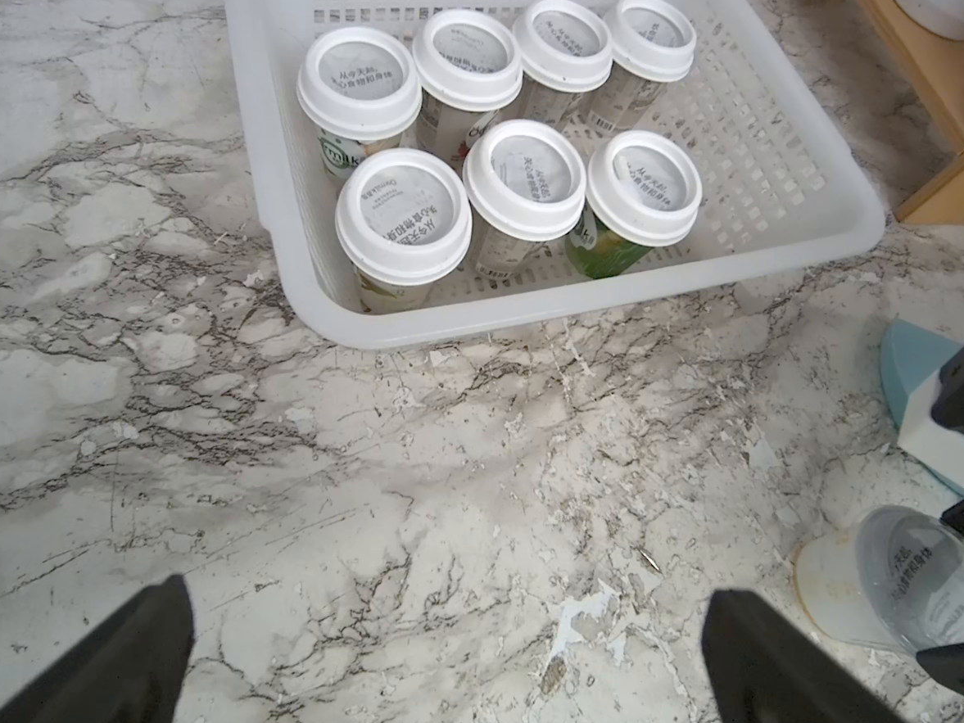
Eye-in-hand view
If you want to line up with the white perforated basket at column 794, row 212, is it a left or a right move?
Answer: Looks like right.
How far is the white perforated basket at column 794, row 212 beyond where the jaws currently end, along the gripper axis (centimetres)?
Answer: About 26.5 cm along the axis.
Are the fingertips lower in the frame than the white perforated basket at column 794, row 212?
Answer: Yes.
